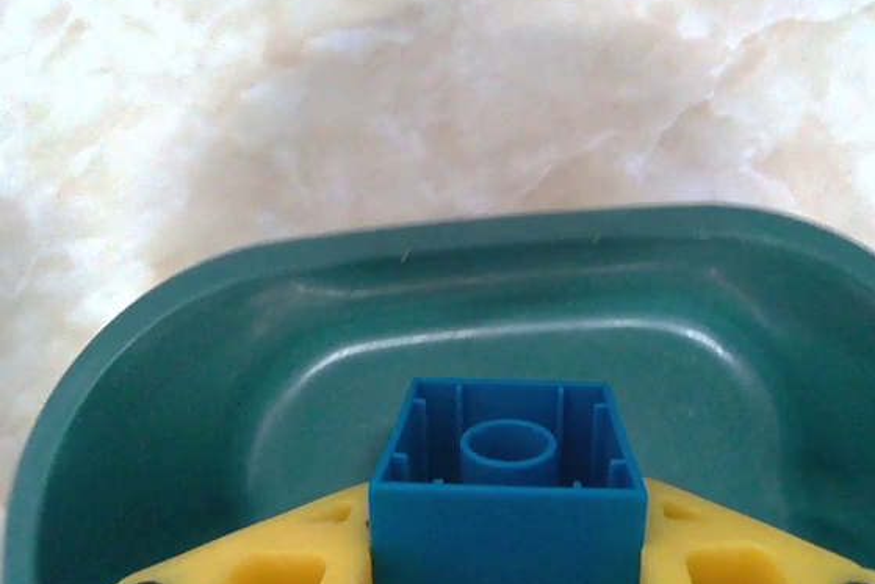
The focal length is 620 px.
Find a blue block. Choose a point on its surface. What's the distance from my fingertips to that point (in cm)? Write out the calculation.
Where the fingertips would meet: pixel (505, 516), depth ≈ 9.3 cm
Blue block: pixel (506, 529), depth ≈ 6.8 cm
Forward = object depth - fingertip depth = 6.8 - 9.3 = -2.5 cm
Right of the fingertips ≈ 0.0 cm
Down from the fingertips ≈ -0.8 cm
Distance = √(forward² + right² + down²) = √((-2.5)² + 0.0² + (-0.8)²) = 2.6 cm
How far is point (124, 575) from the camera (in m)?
0.117
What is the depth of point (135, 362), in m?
0.105
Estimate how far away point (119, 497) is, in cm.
11.5
